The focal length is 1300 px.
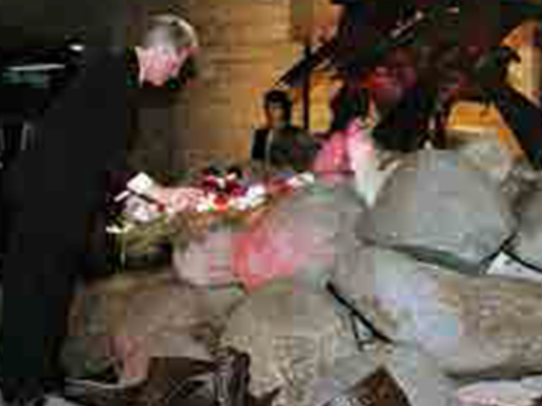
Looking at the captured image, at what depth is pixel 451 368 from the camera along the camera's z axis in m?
4.62

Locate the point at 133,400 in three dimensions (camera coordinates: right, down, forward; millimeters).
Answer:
(-445, 640, 4240)

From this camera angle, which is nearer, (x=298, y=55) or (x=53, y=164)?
(x=53, y=164)

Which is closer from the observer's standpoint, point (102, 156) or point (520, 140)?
point (102, 156)

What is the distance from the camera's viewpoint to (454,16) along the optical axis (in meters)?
5.89

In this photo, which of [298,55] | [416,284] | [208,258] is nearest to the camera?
[416,284]

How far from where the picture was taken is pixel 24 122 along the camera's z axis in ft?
40.2

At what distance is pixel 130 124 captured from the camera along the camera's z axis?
4.66m

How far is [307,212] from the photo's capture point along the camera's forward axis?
5.15 metres

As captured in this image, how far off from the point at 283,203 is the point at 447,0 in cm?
147

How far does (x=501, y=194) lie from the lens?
4878 mm

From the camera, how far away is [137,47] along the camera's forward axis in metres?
4.70

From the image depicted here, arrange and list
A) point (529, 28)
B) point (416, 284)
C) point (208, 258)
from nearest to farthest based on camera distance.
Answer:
point (416, 284) < point (208, 258) < point (529, 28)

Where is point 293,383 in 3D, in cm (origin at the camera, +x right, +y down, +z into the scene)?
(8, 64, 465)

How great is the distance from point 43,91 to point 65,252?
29.2 feet

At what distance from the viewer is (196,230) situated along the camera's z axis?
562 cm

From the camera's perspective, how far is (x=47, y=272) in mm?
4657

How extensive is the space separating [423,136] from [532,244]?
733 millimetres

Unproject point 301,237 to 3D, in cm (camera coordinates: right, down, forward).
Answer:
(12, 14, 514)

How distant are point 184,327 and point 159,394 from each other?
1.21 meters

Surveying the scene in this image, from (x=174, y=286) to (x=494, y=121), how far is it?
5050 mm

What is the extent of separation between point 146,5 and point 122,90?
28.4 ft

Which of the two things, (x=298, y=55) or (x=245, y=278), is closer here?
(x=245, y=278)
